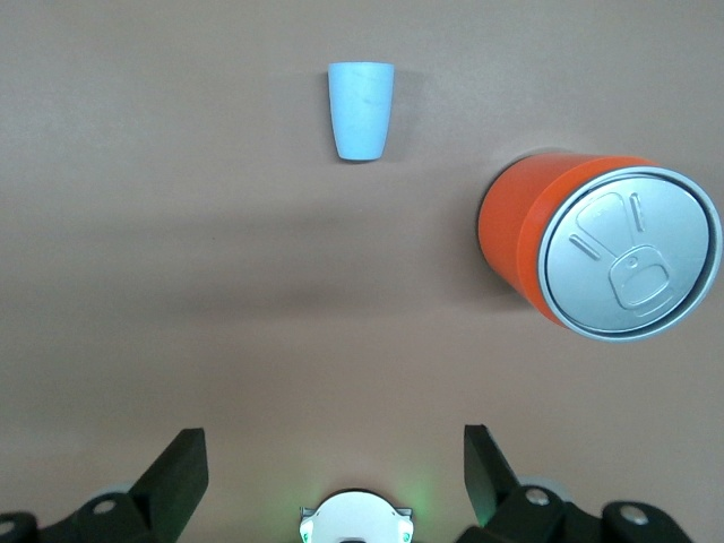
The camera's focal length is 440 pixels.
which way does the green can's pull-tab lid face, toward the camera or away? Toward the camera, but the can is orange
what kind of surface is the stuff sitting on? plain, smooth grey-beige surface
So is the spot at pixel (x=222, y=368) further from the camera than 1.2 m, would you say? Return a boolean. false
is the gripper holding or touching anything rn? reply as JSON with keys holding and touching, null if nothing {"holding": null, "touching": null}
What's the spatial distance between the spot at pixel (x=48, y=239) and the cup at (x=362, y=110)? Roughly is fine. 0.48 m
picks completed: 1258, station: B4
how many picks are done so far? 1258 picks
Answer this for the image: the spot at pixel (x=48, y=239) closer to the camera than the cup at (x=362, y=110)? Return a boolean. false
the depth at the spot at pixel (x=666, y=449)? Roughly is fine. 0.69 m
